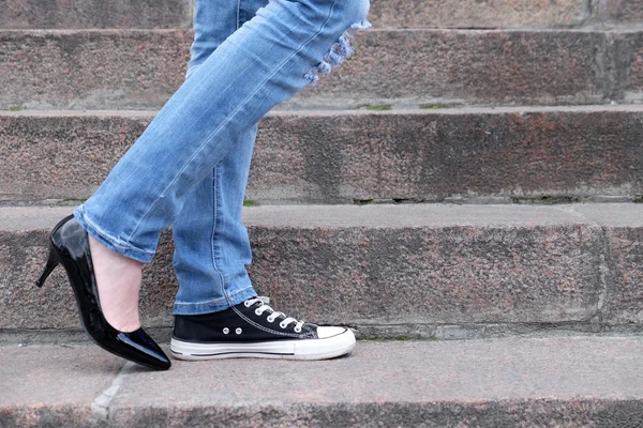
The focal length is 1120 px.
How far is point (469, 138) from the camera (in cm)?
202.2
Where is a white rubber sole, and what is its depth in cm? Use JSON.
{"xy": [266, 349], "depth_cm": 167.5}
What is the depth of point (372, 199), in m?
2.059
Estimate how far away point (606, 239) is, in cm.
178.8
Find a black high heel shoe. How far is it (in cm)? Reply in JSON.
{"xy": [88, 297], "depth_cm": 153.6}
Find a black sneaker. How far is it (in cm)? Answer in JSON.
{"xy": [256, 336], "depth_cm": 167.2}
